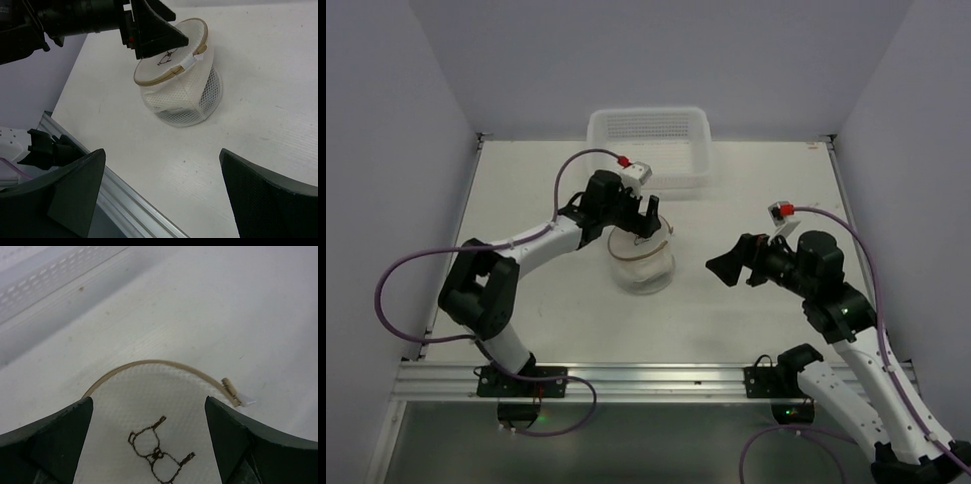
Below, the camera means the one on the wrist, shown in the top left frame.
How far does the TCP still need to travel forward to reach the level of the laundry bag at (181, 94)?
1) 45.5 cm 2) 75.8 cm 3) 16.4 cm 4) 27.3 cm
3) 16.4 cm
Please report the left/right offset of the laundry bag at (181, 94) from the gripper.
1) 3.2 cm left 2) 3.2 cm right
2) 3.2 cm right
